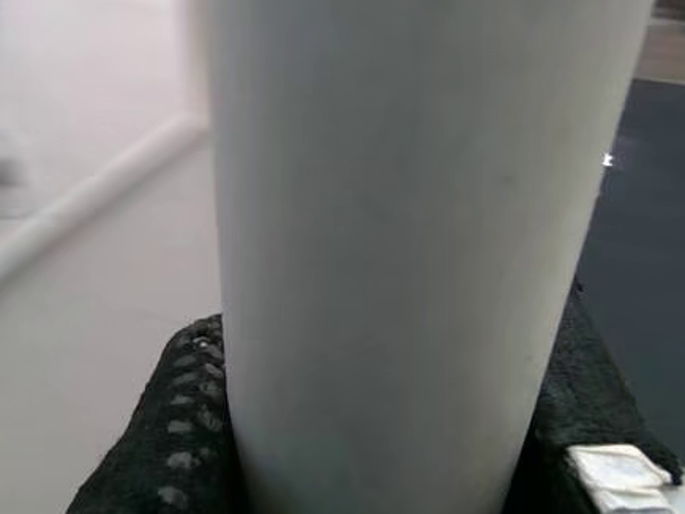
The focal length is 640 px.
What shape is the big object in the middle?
It looks like a smooth cylinder that narrows toward the bottom of the view.
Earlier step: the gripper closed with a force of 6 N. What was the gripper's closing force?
The gripper closed with a force of 6 N.
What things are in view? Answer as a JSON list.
["large grey object", "black gripper fingers", "white piece on the right finger", "pale surface", "dark surface"]
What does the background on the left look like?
It is a blurry, pale whitish surface with a raised ridge or edge.
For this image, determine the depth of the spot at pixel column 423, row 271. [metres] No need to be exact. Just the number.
0.06
